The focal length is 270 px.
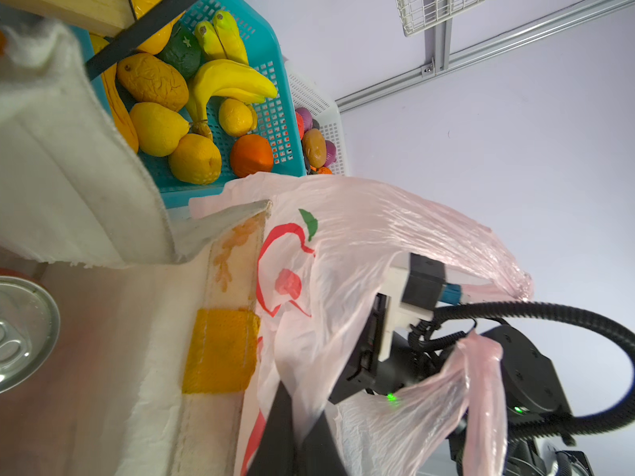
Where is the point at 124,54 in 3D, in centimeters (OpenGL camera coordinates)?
(-11.7, 10.4, -15.3)

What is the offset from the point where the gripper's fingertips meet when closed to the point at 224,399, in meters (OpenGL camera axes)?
(-0.044, -0.034, -0.051)

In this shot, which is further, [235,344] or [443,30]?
[443,30]

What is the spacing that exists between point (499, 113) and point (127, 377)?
842 mm

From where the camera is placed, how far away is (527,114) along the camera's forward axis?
0.657 m

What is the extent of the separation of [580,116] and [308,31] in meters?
0.611

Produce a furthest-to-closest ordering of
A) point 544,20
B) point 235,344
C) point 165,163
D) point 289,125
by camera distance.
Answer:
point 544,20 > point 289,125 > point 165,163 > point 235,344

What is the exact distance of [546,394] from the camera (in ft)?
0.717

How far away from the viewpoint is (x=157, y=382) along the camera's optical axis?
14.0 cm

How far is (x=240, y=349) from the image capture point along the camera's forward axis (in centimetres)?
15.1

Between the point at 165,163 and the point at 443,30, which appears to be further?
the point at 443,30

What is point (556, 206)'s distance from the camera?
0.646 m

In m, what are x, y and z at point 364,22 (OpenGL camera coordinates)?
(0.089, 0.394, -0.527)

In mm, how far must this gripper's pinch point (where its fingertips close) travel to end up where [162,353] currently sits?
95

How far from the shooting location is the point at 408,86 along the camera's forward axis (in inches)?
29.06

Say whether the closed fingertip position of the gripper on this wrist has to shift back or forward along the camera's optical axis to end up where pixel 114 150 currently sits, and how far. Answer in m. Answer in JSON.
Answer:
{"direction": "back", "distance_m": 0.020}

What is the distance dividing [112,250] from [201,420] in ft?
0.313

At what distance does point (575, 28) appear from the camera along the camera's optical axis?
616 millimetres

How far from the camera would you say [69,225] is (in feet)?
0.336

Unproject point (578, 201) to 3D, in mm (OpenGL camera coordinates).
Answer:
(572, 76, -630)

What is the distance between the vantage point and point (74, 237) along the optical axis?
4.22 inches

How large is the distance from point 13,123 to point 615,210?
0.889 metres

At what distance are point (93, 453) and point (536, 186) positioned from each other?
844 millimetres

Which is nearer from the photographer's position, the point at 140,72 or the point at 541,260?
the point at 140,72

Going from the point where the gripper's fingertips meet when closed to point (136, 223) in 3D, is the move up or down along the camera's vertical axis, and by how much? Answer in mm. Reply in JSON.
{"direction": "up", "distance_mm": 55}

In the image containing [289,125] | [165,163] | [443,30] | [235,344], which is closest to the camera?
[235,344]

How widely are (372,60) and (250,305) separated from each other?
0.678m
